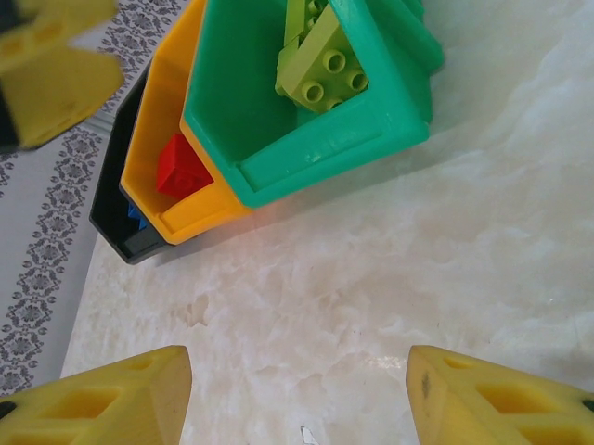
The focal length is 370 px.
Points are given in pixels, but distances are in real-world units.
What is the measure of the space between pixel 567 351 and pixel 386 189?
102 millimetres

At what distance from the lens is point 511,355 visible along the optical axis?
124 mm

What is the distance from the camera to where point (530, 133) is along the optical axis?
0.14m

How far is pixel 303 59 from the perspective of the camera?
0.17 metres

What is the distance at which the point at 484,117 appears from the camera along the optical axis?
6.10 inches

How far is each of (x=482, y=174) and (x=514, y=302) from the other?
5.3cm

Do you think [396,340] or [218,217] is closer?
[396,340]

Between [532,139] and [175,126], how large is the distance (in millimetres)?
284

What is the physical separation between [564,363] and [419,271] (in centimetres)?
6.1

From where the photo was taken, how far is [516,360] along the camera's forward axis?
12.3cm

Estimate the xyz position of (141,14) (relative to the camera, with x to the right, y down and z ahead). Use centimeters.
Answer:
(-23.4, -32.0, 54.4)

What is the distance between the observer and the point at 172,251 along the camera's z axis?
39.3cm

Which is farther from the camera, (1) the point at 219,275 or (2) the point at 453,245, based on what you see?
(1) the point at 219,275

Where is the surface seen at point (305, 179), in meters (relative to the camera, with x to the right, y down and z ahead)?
(0.004, -0.024, 0.188)

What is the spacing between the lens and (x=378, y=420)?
0.16 metres

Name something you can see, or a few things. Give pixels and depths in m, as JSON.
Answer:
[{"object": "table", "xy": [371, 278], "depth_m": 0.179}]

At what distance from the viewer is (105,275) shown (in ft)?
1.96

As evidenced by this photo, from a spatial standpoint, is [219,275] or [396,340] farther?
[219,275]
